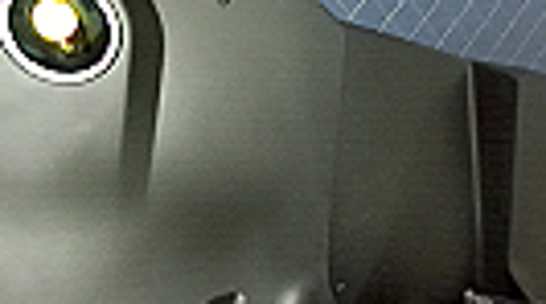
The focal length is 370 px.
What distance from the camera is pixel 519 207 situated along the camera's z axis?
36.5cm

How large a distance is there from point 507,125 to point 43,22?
39.1cm

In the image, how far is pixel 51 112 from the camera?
0.674 feet

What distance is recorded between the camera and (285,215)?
261 mm

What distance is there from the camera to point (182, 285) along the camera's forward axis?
229 millimetres

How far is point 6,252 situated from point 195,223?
0.10 metres

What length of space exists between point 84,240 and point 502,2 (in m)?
0.76

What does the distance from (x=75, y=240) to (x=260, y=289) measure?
118 mm

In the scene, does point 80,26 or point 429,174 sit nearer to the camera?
point 80,26

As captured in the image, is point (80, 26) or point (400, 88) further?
point (400, 88)

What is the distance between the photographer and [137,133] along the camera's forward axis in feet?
0.73

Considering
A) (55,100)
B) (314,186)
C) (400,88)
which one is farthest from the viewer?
(400,88)

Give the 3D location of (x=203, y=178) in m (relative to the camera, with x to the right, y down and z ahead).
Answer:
(-0.045, 0.017, 0.240)

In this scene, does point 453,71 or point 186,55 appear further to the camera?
point 453,71

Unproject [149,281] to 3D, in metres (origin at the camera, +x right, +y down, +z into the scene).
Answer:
(-0.075, 0.079, 0.223)

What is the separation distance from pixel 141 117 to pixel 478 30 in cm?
63.9

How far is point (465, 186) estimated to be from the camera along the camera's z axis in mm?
364

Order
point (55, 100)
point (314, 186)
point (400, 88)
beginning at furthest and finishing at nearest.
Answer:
1. point (400, 88)
2. point (314, 186)
3. point (55, 100)

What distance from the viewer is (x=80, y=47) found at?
20.9cm

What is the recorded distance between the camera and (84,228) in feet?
0.69

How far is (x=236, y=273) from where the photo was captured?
244mm

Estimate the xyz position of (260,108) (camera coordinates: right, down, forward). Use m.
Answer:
(-0.008, -0.030, 0.258)

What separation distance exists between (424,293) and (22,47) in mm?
371
